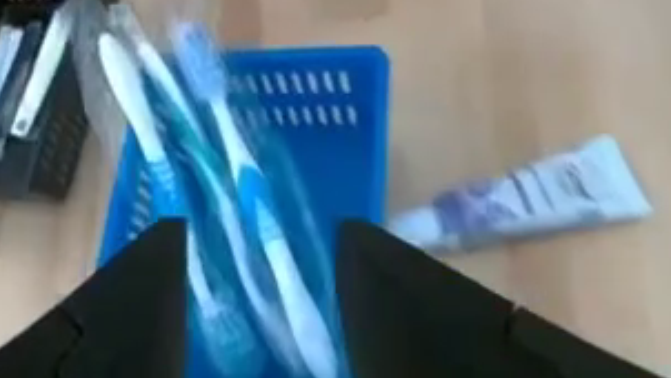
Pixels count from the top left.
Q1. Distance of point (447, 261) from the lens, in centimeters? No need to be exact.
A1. 33

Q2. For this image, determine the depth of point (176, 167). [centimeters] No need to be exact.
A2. 30

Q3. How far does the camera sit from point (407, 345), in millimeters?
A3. 82

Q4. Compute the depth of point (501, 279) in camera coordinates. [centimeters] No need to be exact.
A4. 32

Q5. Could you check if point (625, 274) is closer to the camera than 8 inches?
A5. nope

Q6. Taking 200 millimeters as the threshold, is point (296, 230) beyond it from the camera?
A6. yep

